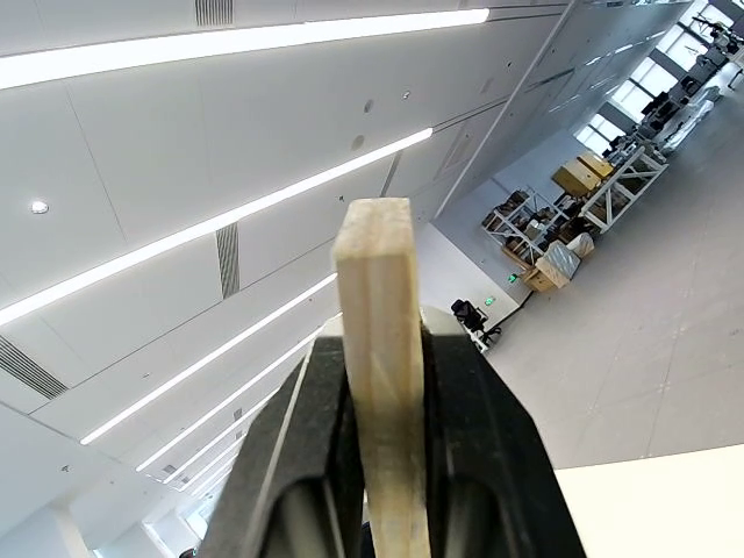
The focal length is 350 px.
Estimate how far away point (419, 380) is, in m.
0.07
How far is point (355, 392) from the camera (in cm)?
6.7
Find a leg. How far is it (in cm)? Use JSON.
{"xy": [379, 326], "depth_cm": 6.3}
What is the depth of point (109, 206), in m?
1.78
